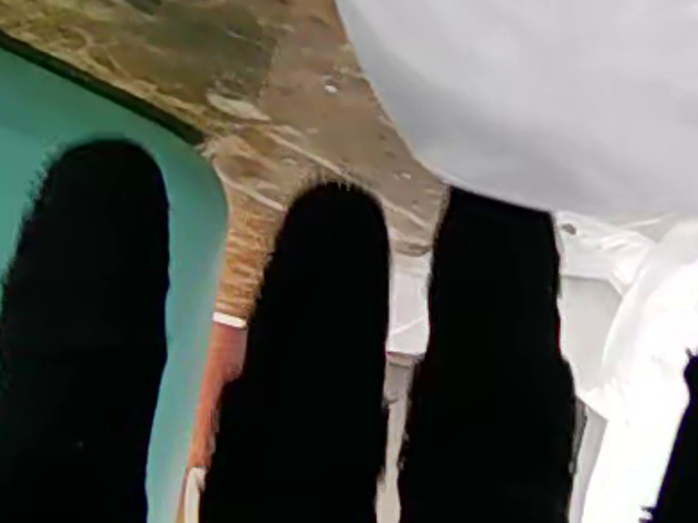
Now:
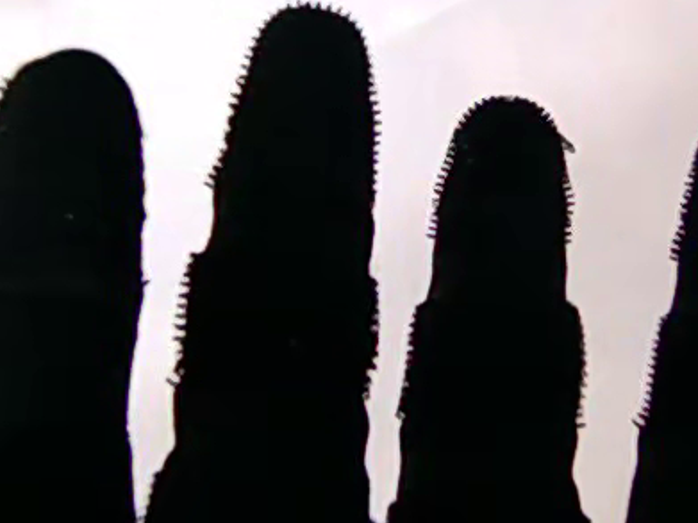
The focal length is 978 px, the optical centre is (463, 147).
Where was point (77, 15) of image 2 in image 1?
out of view
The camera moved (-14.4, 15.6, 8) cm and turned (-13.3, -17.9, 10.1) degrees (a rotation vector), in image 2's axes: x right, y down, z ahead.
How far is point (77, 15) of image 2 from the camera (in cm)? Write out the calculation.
In image 1: out of view, so can't triangulate
Depth by eye ≈ 40.5 cm
